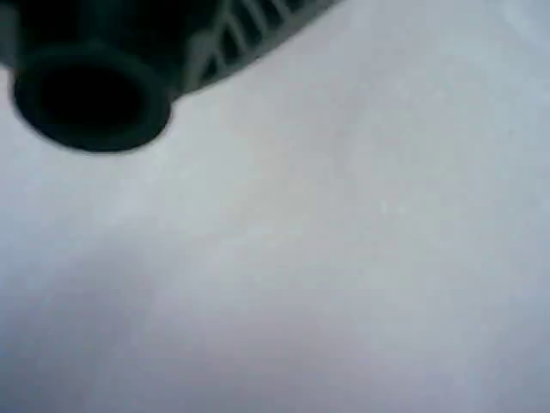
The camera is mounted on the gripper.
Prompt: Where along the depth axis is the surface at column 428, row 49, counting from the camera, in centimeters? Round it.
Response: 15 cm.

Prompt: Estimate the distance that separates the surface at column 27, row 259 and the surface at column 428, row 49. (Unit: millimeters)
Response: 211 mm.

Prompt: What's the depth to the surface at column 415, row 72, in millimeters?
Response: 151 mm.

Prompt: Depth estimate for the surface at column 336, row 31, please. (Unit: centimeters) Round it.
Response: 14 cm.

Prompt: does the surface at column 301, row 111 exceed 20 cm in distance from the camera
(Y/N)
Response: N.

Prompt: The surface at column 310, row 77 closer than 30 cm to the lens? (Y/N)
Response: Y.

